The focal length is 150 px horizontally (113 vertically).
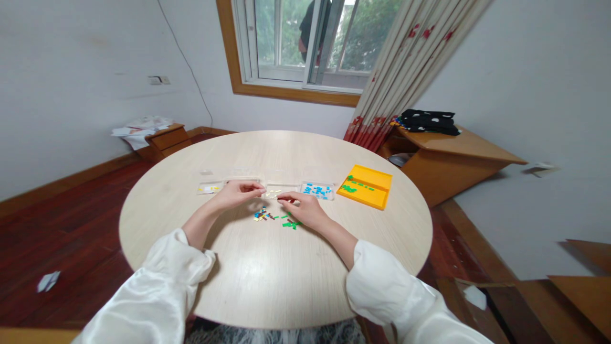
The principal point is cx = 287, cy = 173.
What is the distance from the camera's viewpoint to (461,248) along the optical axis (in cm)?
104.3

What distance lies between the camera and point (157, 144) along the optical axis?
1.38 m

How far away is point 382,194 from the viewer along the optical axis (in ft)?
1.44

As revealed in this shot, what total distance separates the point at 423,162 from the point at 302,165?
0.99 m

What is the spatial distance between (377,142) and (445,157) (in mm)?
806

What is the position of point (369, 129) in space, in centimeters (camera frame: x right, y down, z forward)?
(85.4, -60.6, 158.2)

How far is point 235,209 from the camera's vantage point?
0.37m

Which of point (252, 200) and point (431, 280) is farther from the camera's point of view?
point (431, 280)

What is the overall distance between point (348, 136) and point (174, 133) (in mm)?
1805

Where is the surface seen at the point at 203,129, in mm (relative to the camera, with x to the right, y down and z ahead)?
(-1329, -926, 2424)

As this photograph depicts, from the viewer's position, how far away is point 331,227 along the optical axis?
279 millimetres

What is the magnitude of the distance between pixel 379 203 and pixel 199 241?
1.388 feet

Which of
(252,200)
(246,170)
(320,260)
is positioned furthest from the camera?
(246,170)

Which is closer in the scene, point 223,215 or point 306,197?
point 306,197

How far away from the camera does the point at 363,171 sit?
530 millimetres

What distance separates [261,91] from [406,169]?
5.484 ft

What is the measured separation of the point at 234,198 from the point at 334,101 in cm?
175.4

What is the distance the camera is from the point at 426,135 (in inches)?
46.93

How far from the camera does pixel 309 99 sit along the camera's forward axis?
5.097ft

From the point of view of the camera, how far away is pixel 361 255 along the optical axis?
236 millimetres

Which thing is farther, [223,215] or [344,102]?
[344,102]

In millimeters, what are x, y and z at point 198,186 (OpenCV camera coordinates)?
(-248, 47, 428)

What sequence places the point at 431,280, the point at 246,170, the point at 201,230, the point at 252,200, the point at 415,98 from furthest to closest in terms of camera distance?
the point at 415,98
the point at 431,280
the point at 246,170
the point at 252,200
the point at 201,230
